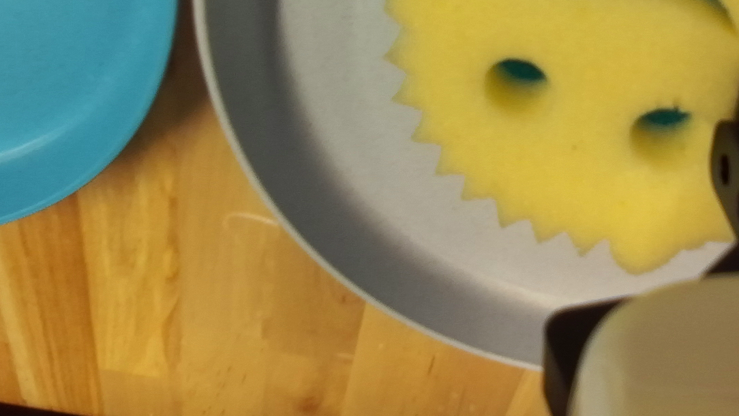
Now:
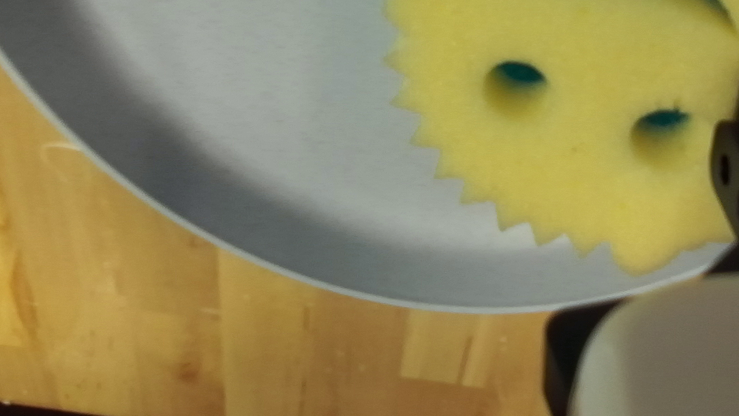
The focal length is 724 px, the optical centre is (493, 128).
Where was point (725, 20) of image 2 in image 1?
moved
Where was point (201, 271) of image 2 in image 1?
[345, 323]
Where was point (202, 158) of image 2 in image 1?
[380, 237]
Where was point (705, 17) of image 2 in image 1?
moved
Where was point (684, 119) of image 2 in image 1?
moved
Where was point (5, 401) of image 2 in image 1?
out of view
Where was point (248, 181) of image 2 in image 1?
[416, 257]
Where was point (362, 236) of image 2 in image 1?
[509, 307]
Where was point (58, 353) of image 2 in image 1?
[192, 384]
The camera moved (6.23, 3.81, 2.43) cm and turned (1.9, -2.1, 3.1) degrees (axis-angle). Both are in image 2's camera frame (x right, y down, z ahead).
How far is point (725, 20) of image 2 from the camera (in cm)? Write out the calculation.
In image 1: it moved, so can't triangulate
Depth: about 14.9 cm
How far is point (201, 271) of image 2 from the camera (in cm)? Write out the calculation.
In image 1: (345, 323)
Lens distortion: small
Corrected for the turn = (345, 323) rotated by (-1.9, 2.1, -3.1) degrees = (383, 355)
Disparity in x = 383 - 201 = 182 px
Pixels from centre = 383 - 493 = -110 px
Depth = (focal length * move right - pixels from centre * move ahead) / disparity = (724 * 6.23 - (-110) * 2.43) / 182 = (4510.52 - (-267.3)) / 182 = 4777.82 / 182 = 26.3 cm
